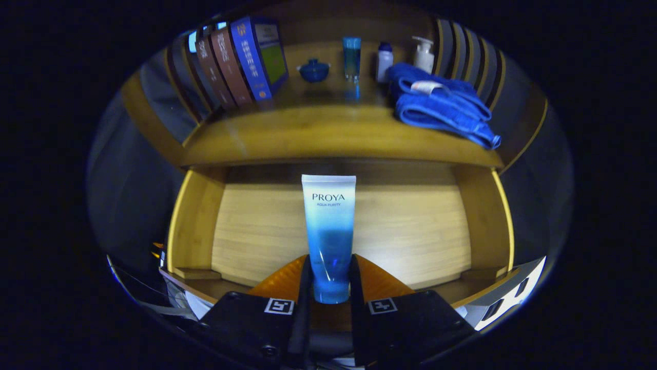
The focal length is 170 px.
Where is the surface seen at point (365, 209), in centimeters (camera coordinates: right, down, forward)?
(5.7, 3.4, 27.8)

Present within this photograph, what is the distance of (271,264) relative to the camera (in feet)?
0.811

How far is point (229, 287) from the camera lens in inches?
8.21

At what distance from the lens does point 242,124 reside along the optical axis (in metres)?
0.240

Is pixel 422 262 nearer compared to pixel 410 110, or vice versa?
pixel 410 110

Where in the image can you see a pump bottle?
(424, 54)

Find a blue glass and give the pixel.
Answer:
[352,56]

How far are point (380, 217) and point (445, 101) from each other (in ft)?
0.769

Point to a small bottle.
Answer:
(384, 60)

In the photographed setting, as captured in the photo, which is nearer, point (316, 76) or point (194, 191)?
point (194, 191)

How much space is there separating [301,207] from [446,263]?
0.291 meters

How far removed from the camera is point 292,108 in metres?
0.249

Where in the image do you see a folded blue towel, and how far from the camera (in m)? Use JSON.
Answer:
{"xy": [441, 105], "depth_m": 0.160}

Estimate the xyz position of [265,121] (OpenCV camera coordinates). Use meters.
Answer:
(-0.109, -0.133, 0.236)

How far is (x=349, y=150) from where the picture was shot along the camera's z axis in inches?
7.40

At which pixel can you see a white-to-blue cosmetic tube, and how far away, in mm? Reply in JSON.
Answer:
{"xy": [329, 226], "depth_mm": 128}

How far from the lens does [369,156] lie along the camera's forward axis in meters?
0.184

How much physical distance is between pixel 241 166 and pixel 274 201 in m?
0.139

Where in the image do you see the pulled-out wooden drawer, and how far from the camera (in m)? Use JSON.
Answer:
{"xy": [256, 231], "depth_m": 0.273}

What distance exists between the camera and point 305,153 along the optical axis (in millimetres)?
191

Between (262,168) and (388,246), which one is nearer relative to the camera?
(388,246)

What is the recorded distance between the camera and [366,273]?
0.105m

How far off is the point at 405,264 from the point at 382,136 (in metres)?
0.226
